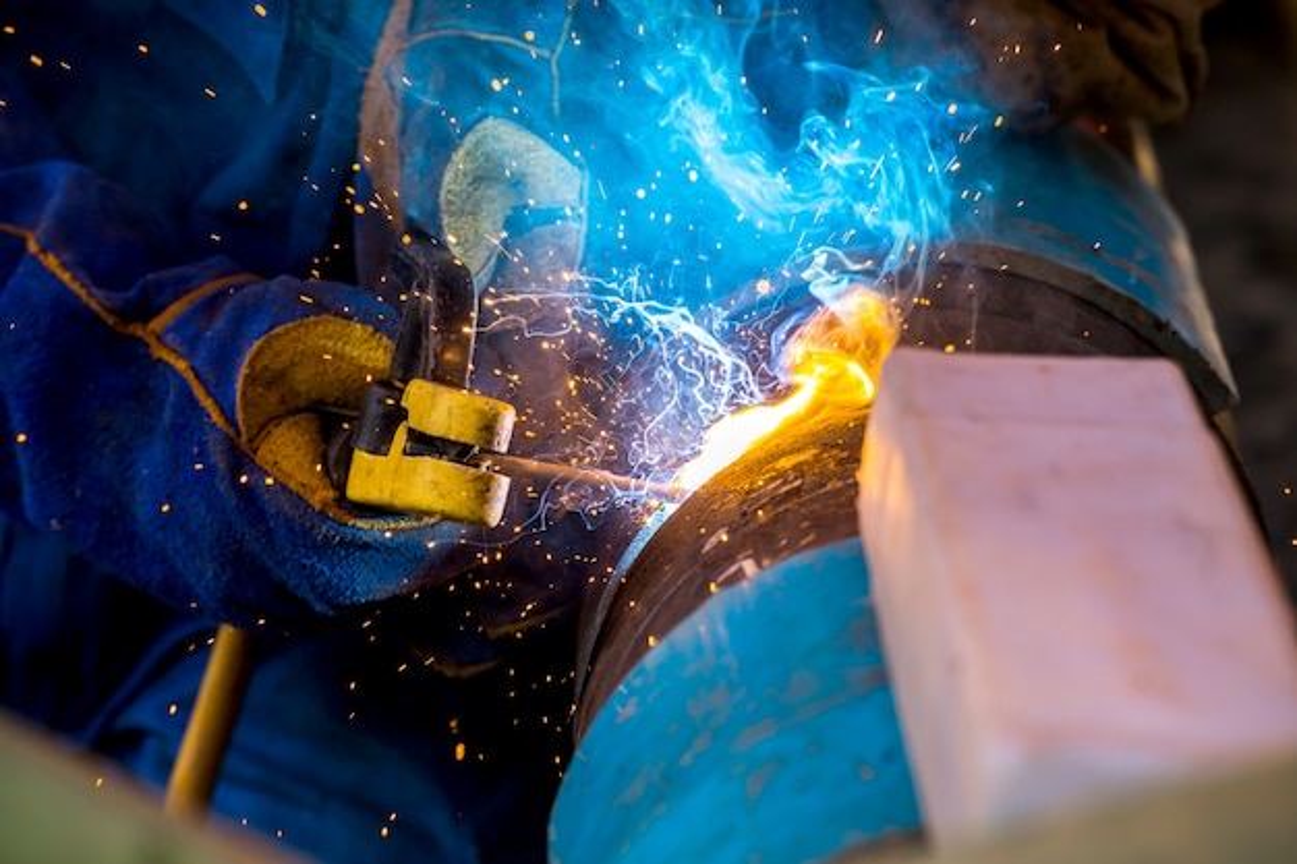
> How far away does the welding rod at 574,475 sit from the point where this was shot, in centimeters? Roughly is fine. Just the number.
74
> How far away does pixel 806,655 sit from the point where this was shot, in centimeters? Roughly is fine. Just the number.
56
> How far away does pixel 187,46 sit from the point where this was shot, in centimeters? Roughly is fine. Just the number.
91
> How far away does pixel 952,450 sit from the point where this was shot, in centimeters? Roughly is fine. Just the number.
51
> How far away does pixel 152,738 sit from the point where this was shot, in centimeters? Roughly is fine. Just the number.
90
